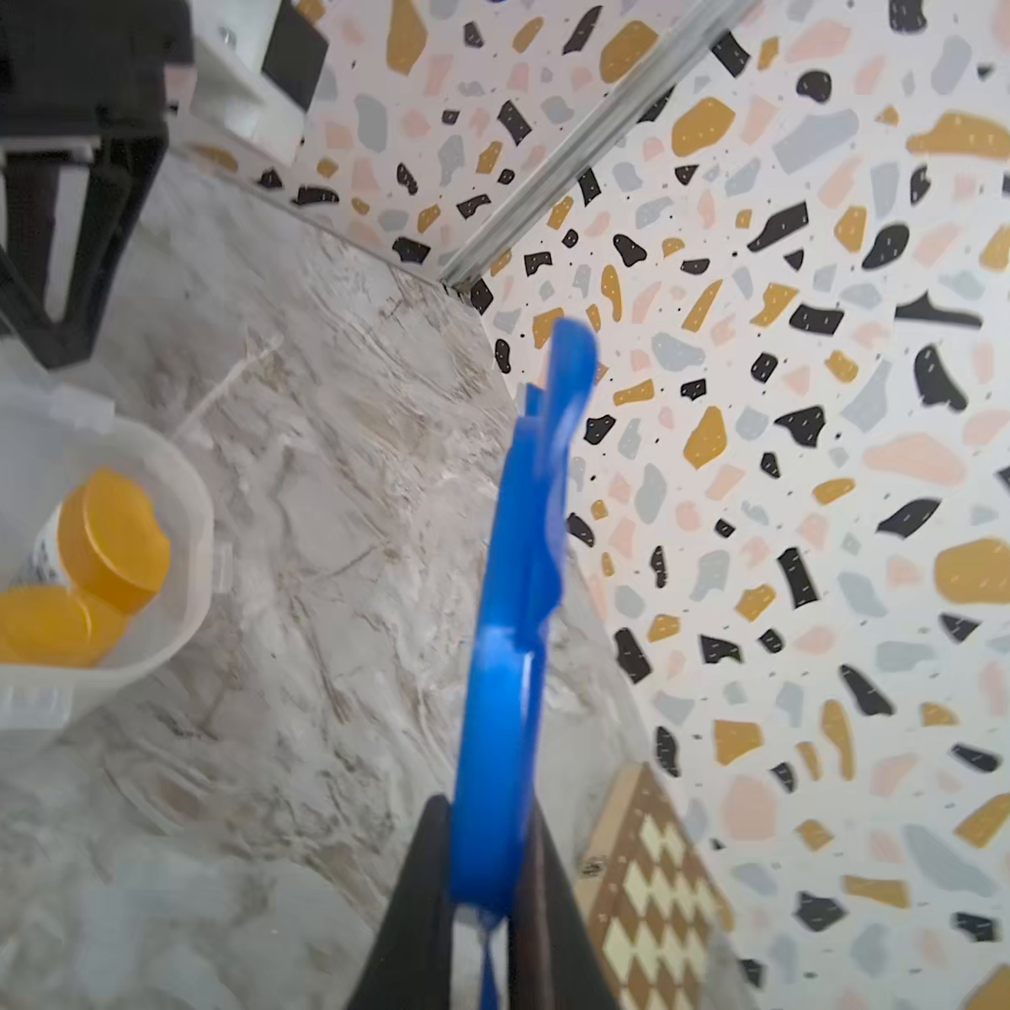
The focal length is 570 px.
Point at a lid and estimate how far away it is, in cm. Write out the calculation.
Pixel: (114, 544)
Edges: (71, 494), (157, 591)
Size in the image = sqrt((157 - 71)**2 + (591 - 494)**2) = 130 px
True size ~ 3.7 cm
Depth = focal length * true size / size in the image = 570 * 3.7 / 130 = 16.2 cm
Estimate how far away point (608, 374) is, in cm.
68.3
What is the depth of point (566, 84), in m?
0.631
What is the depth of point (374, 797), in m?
0.332
